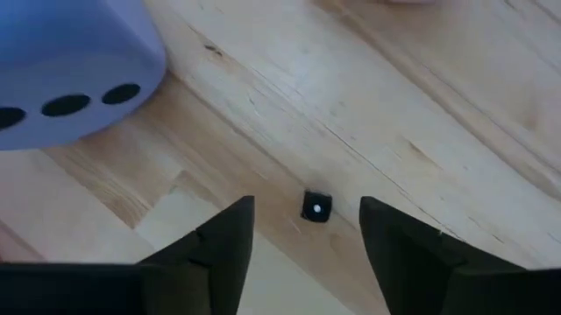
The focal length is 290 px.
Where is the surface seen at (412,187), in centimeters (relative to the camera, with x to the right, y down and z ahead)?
(7.0, 1.5, 15.0)

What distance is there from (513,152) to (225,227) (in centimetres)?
15.6

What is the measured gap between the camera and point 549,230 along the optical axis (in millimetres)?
147

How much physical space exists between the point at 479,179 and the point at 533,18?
8.8 centimetres

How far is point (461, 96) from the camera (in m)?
0.149

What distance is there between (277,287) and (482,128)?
0.138m

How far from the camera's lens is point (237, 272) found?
0.266 ft

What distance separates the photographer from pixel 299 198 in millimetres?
152

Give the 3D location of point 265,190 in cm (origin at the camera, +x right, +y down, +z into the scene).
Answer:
(-0.8, 1.7, 15.3)

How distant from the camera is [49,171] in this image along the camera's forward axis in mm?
156

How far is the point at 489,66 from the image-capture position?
5.84 inches

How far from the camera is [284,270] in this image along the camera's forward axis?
152 mm

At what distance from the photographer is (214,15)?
15.3cm

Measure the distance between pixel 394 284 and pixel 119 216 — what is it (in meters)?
0.142

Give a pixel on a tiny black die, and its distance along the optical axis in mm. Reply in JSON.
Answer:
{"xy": [315, 207], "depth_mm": 138}

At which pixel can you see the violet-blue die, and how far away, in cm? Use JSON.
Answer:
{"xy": [61, 71], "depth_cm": 9.2}
